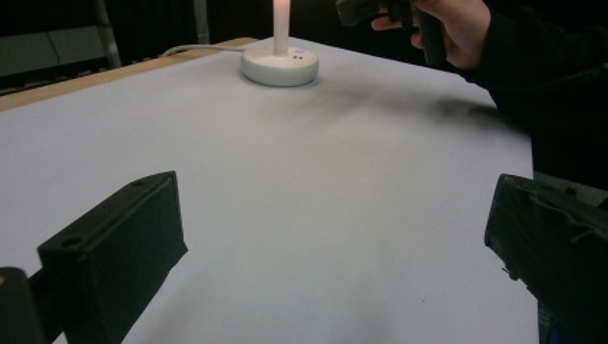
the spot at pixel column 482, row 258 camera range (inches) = 8
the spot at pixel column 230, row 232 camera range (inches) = 9
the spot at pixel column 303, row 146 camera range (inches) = 13
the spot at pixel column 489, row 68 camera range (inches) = 14
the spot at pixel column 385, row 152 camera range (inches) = 13
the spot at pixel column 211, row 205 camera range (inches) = 9
